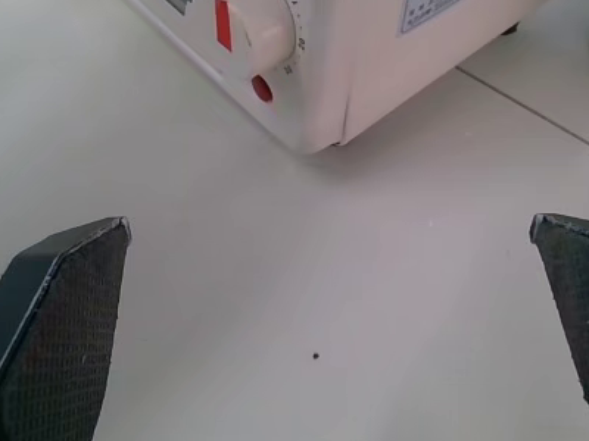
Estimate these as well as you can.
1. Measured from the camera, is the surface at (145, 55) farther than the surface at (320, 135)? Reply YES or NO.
YES
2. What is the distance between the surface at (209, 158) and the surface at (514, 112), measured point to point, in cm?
15.3 cm
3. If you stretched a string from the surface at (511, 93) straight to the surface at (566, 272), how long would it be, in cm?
22.9 cm
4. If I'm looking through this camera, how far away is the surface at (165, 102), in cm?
29.4 cm
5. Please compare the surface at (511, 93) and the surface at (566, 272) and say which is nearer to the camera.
The surface at (566, 272)
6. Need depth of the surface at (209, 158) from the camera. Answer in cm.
27.6 cm
